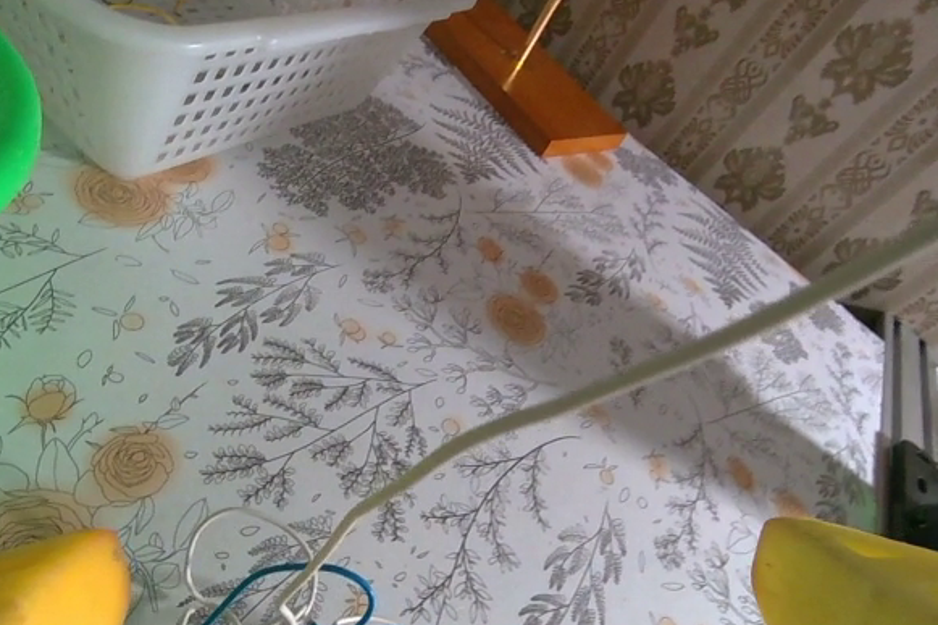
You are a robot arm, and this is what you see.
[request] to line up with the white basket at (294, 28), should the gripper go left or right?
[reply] left
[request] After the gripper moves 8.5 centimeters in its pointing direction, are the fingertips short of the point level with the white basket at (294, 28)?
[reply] yes
